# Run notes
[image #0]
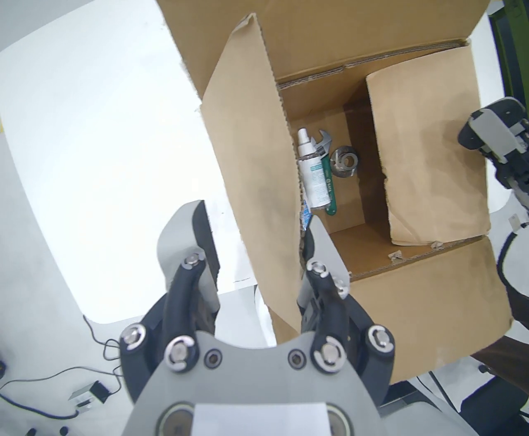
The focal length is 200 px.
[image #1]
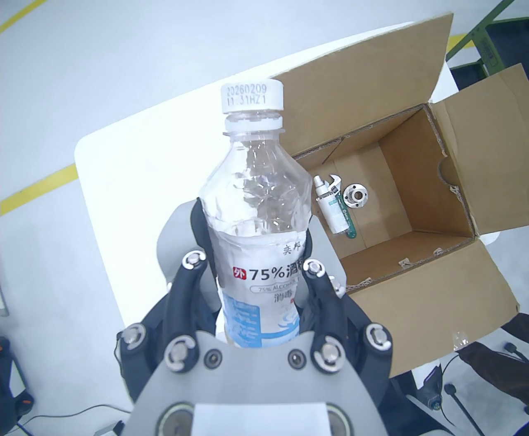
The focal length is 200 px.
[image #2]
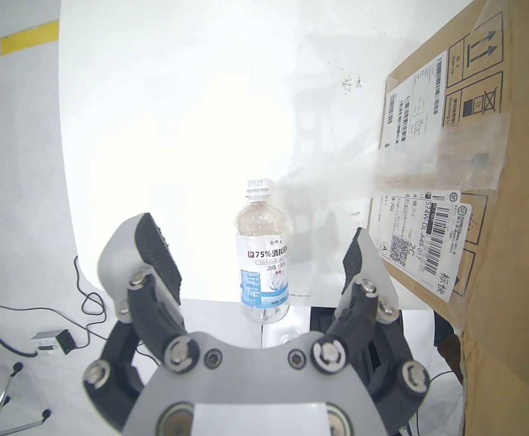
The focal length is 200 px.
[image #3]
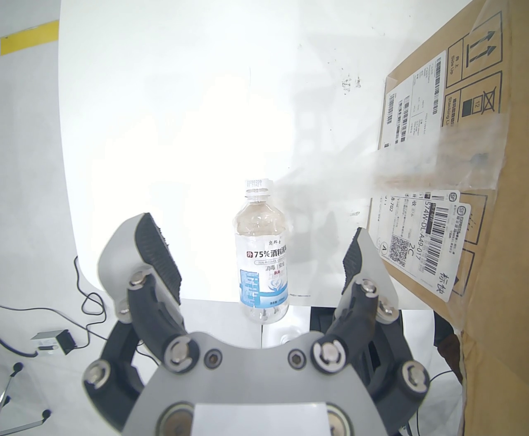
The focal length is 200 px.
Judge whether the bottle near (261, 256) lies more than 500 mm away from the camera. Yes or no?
no
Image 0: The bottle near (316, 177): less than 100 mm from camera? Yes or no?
no
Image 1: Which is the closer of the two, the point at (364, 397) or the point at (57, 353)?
The nearer one is the point at (364, 397).
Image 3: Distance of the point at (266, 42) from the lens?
I'd estimate 236 mm.
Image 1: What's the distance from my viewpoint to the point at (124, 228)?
495 mm, roughly.
